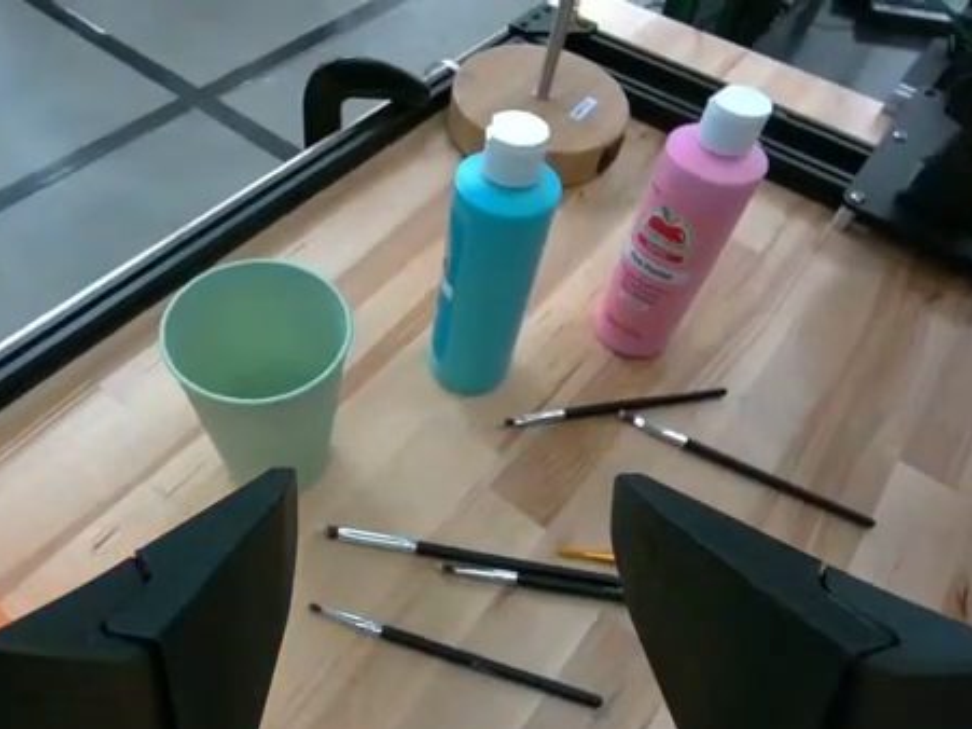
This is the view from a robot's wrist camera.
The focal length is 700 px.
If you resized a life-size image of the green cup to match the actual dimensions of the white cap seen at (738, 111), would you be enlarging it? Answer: No.
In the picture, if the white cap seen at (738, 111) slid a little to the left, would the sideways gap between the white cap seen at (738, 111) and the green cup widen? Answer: No.
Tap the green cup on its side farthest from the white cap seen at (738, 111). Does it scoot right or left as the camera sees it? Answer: Right.
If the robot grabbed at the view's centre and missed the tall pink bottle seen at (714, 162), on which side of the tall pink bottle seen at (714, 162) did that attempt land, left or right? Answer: Left.
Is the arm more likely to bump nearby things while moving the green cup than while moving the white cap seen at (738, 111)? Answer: Yes.
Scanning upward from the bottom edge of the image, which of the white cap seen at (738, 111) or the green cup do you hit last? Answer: The white cap.
